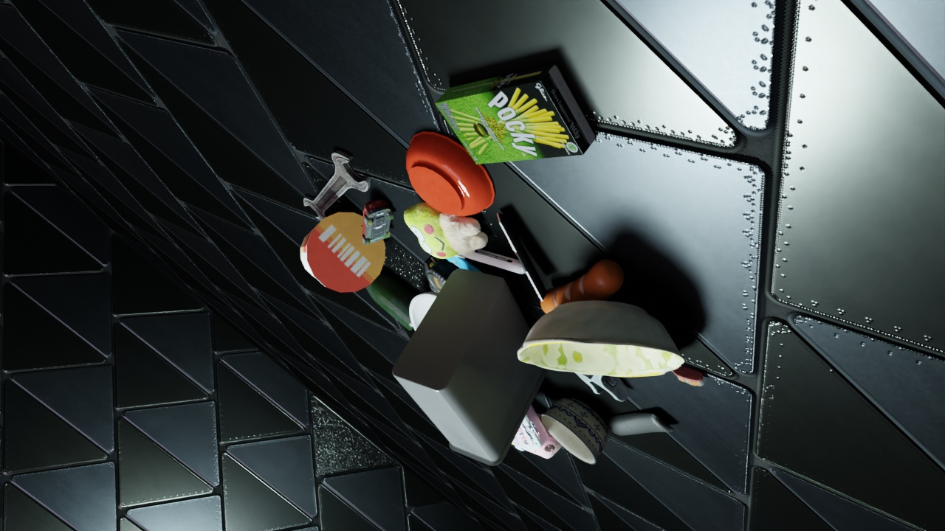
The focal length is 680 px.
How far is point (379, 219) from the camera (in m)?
0.984
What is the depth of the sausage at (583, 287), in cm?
80.2
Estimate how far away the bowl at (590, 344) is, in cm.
78.6
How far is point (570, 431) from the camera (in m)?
1.083
